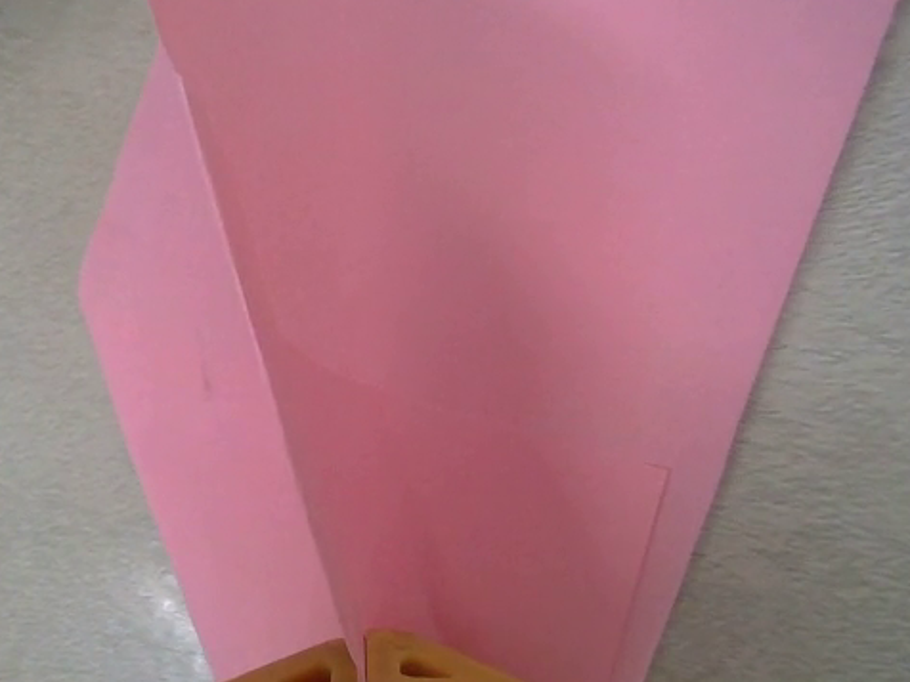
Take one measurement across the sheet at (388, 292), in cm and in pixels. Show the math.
Real size ≈ 9.8 cm
Endpoints: (88, 259), (770, 334)
Size in pixels = √((770 − 88)² + (334 − 259)²) = 686 px
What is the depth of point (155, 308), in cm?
11.5
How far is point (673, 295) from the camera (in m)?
0.089
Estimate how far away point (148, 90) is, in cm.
11.9
